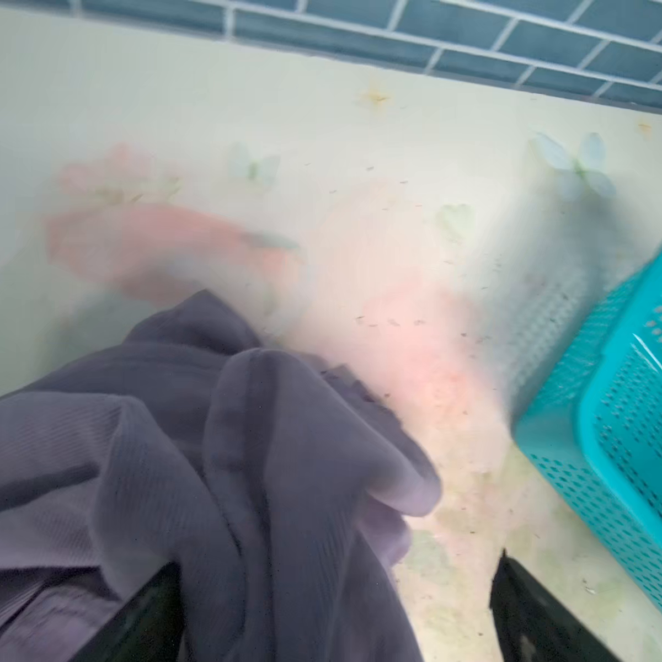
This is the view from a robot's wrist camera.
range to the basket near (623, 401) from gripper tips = 40 centimeters
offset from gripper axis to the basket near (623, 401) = right: 28 centimeters; down: 13 centimeters
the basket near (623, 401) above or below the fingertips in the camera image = above
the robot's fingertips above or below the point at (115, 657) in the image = above
